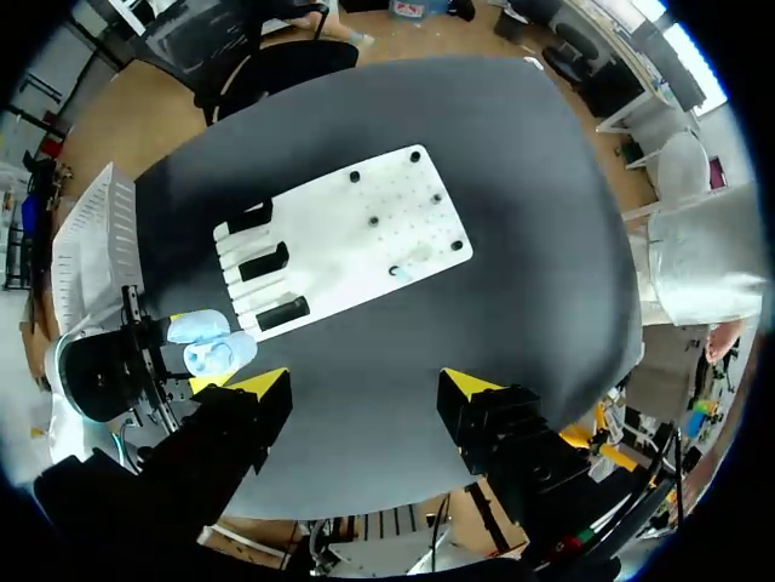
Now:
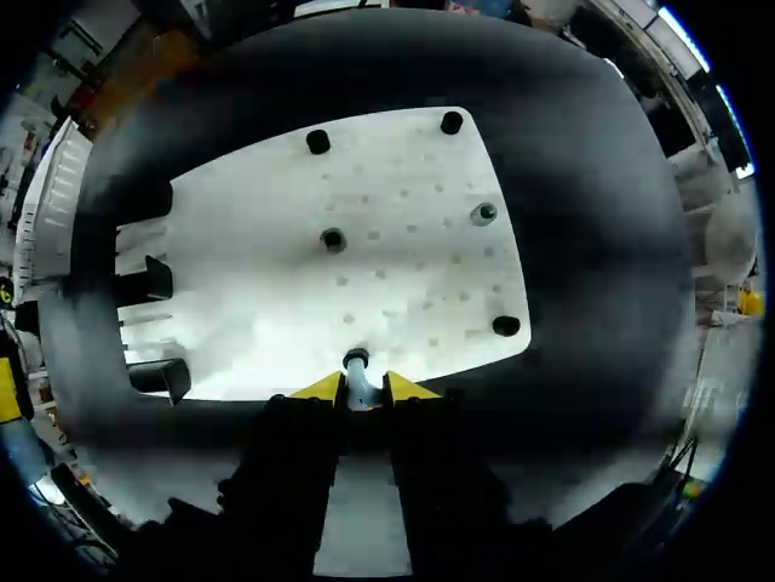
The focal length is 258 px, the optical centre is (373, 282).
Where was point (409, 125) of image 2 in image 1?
[395, 161]
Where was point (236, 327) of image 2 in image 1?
[331, 271]
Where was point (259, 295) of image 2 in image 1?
[341, 252]
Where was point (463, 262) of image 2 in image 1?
[430, 221]
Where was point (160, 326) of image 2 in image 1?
[273, 288]
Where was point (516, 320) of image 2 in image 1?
[460, 242]
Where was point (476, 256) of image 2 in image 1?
[436, 218]
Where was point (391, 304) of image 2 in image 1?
[403, 245]
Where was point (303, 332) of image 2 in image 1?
[366, 264]
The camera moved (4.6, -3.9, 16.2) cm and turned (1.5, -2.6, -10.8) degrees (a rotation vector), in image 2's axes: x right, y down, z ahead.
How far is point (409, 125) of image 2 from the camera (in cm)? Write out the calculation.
In image 1: (395, 161)
Lens distortion: too large to triangulate
Depth ≈ 13.5 cm
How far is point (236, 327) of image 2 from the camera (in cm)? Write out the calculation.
In image 1: (331, 271)
Lens distortion: too large to triangulate
Depth ≈ 13.1 cm
